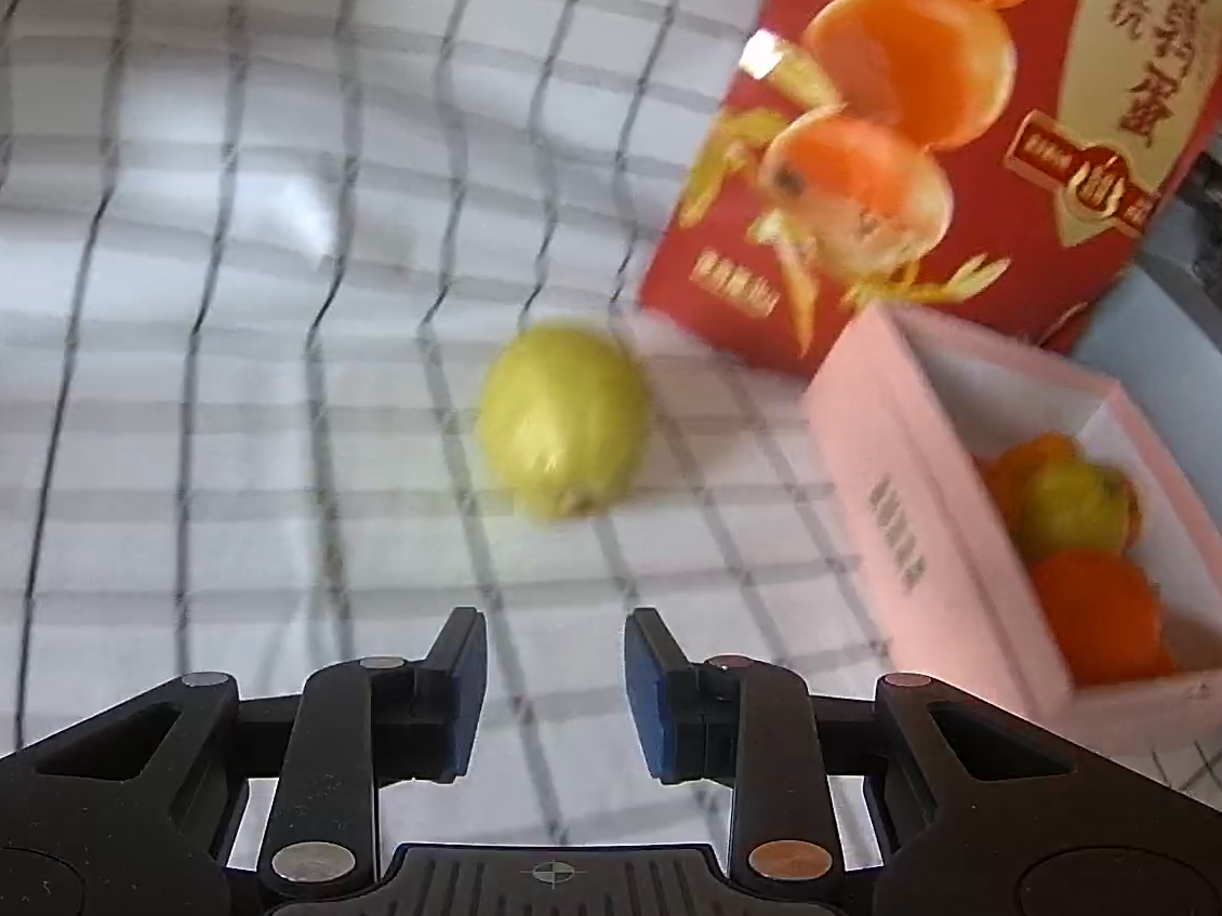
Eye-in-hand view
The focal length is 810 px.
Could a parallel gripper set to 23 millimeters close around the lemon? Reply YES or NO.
NO

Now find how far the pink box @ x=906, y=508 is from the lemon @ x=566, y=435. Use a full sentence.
The distance from the lemon to the pink box is 139 millimeters.

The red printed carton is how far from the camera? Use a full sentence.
The camera depth at the red printed carton is 272 millimeters.

